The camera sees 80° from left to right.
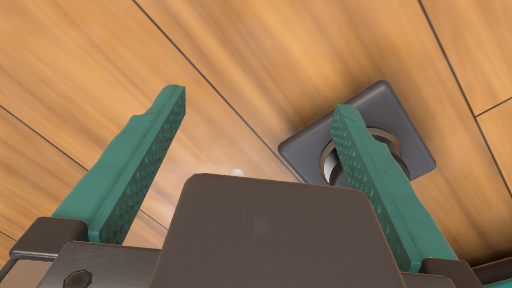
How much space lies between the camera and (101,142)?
9.91 inches

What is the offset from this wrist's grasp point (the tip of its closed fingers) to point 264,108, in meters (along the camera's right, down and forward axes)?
(0.004, -0.008, 0.064)

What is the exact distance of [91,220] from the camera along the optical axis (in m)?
0.080

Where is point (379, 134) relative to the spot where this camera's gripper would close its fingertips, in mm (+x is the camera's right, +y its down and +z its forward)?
(82, 13, 41)

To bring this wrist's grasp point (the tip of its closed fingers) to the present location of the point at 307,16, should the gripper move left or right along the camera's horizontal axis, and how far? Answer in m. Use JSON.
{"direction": "right", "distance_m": 0.031}

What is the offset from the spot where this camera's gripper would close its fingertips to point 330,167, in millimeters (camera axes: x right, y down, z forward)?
(52, 36, 56)

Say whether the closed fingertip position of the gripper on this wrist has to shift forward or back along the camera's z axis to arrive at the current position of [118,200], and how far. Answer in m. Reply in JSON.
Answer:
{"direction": "back", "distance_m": 0.080}

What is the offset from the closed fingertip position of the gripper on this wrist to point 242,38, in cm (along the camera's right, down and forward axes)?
(-1.1, -5.1, 3.7)

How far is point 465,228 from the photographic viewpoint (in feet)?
0.972

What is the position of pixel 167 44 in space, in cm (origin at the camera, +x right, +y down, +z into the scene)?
(-6.0, -6.8, 20.8)

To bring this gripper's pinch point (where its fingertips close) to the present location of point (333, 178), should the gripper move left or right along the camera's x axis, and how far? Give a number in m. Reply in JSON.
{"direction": "right", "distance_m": 0.049}

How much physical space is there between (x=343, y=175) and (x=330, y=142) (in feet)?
0.095

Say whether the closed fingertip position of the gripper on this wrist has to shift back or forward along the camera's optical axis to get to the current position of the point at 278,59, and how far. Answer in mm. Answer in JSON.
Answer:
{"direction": "forward", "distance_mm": 44}

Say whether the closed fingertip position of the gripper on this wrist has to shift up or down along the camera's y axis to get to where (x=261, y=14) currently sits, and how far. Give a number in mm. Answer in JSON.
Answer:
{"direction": "up", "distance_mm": 64}

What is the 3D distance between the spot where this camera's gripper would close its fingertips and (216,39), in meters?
0.069

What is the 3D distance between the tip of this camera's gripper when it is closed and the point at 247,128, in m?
0.075

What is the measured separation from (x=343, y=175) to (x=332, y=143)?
0.091 ft

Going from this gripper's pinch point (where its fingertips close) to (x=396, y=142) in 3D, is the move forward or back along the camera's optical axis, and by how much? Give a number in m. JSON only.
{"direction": "forward", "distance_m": 0.046}

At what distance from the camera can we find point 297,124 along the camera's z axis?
0.783 ft

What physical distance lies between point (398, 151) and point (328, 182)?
0.054 m
